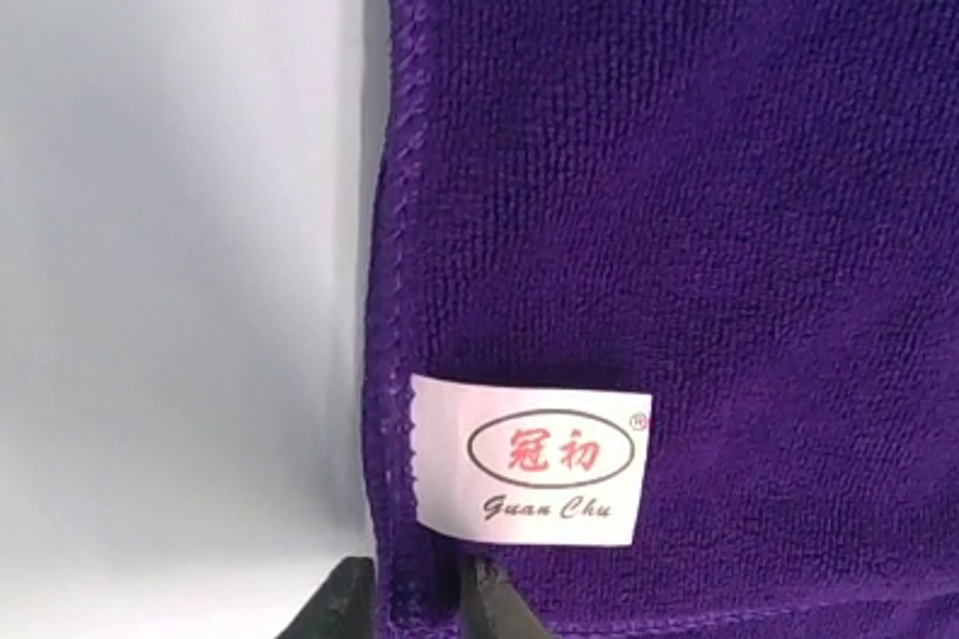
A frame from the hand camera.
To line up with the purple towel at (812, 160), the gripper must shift right.
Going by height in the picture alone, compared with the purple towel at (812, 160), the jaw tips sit lower.
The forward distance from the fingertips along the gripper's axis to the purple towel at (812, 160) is 3.1 cm.
